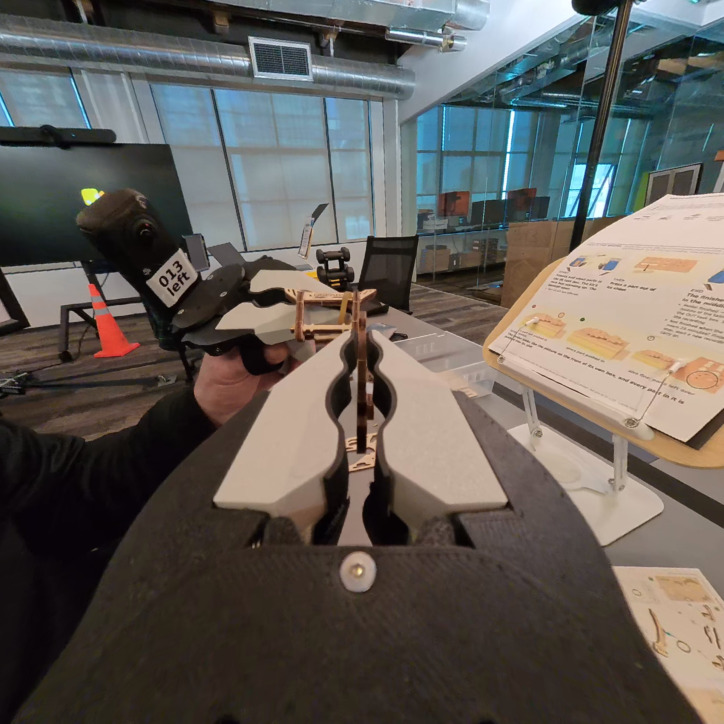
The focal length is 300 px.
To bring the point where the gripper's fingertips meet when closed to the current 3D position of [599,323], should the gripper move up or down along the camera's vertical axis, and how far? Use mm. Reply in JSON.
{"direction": "up", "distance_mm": 39}

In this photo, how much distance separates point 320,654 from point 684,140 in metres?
5.65

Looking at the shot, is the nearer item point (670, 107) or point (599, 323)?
point (599, 323)

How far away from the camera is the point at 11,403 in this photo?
2339 mm

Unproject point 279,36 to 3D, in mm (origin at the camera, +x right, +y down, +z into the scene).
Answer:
(-1009, -3966, 3704)

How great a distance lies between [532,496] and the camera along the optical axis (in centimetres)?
6.5

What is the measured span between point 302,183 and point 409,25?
236.7 centimetres

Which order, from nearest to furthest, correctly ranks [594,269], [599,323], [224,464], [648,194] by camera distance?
1. [224,464]
2. [599,323]
3. [594,269]
4. [648,194]

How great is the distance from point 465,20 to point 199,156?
11.486ft

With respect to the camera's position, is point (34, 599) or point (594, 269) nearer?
point (34, 599)

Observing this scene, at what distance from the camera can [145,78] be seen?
370.5 cm

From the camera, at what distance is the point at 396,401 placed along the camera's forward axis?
91 mm

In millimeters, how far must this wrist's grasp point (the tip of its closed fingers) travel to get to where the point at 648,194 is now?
2726

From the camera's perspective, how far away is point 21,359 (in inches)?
123.85

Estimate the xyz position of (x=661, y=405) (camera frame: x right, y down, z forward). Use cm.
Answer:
(32.4, 4.7, 32.9)

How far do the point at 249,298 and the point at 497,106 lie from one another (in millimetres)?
6676

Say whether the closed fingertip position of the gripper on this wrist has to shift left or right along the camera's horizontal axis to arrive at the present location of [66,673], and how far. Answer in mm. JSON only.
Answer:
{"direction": "left", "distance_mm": 42}

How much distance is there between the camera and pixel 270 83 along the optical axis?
3.66 m

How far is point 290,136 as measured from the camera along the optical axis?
14.803 ft

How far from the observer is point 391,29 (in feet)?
9.79

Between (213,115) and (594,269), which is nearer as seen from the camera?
(594,269)

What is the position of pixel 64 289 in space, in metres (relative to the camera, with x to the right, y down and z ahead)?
(-3.915, -0.956, 4.000)

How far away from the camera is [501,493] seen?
0.216ft

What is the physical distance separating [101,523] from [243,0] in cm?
373.9

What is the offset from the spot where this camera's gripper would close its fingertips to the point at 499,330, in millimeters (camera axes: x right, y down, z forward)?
(248, -41, 396)

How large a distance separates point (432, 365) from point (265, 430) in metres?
0.83

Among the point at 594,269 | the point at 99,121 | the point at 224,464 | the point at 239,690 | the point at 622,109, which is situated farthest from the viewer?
the point at 622,109
